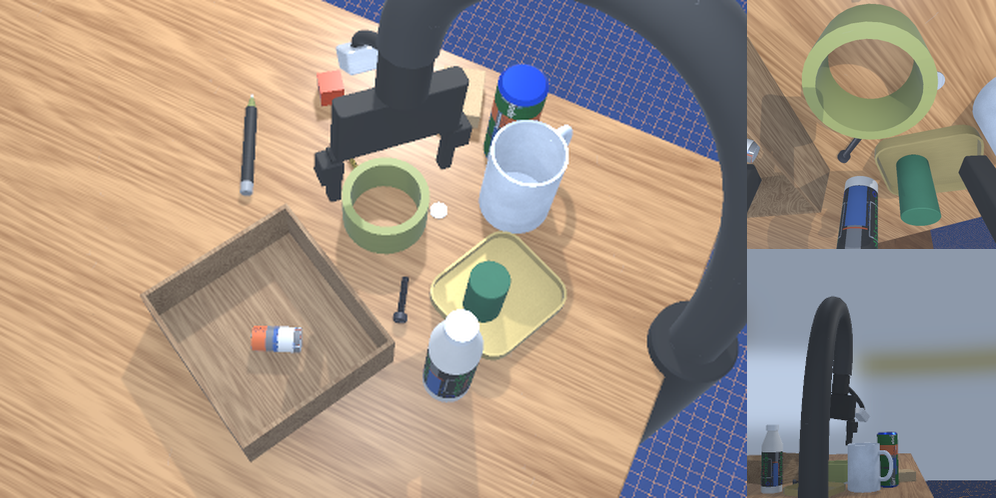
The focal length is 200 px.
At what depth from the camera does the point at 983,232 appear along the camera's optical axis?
2.403 m

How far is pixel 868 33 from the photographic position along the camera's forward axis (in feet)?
0.377

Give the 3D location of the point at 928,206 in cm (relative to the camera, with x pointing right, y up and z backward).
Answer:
(5.7, -8.1, -20.6)

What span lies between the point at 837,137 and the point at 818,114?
0.293ft

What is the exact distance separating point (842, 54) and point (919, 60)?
76 mm

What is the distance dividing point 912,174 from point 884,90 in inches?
4.08

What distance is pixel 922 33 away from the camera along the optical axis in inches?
6.31

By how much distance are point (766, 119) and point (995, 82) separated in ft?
0.670

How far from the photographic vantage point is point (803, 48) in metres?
0.169

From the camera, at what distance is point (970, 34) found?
0.160 metres

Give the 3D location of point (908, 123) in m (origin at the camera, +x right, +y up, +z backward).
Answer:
(0.030, 0.001, -0.161)

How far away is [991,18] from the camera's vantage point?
0.153 meters

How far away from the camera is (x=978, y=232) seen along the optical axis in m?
2.398

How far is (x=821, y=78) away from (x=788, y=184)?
0.189 metres

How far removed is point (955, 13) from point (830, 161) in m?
0.218

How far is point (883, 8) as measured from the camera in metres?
0.138

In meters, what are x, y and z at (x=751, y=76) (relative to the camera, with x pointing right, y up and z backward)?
(-0.100, 0.040, -0.160)

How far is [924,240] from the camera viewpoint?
135.0 cm
